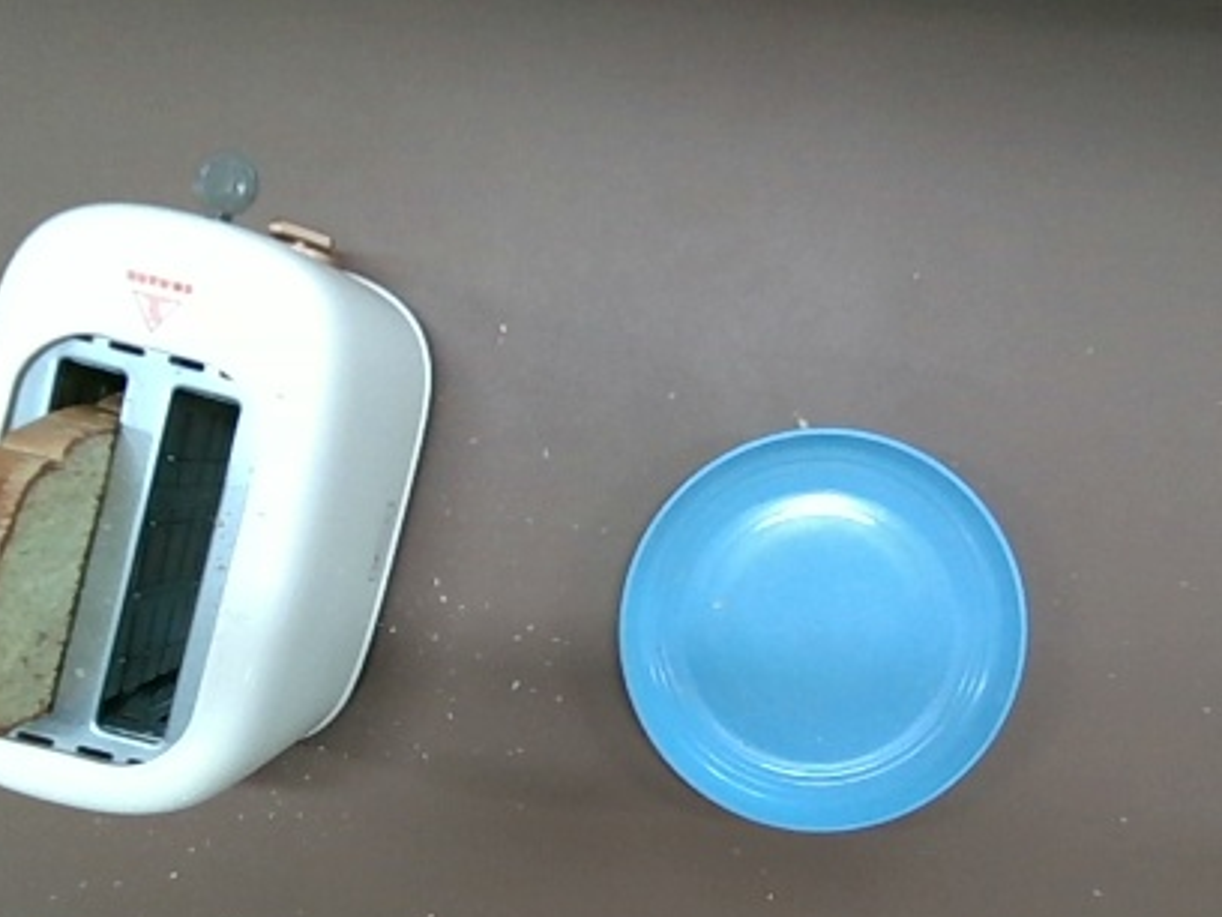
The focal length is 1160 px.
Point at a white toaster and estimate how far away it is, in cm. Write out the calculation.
Pixel: (268, 376)
Edges: (69, 805), (215, 220)
Size in pixels = √((215 − 69)² + (805 − 220)²) = 603 px
Real size ≈ 21.7 cm
Depth = focal length × real size ÷ size in pixels = 1160 × 21.7 ÷ 603 = 41.7 cm
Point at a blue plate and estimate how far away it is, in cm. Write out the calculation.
Pixel: (822, 615)
Edges: (621, 629), (1025, 629)
Size in pixels = 1025 − 621 = 404 px
Real size ≈ 19.8 cm
Depth = focal length × real size ÷ size in pixels = 1160 × 19.8 ÷ 404 = 56.9 cm
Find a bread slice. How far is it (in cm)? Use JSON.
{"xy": [22, 510], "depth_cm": 35.8}
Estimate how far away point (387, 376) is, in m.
0.48
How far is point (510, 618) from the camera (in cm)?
58.2
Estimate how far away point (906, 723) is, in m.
0.58
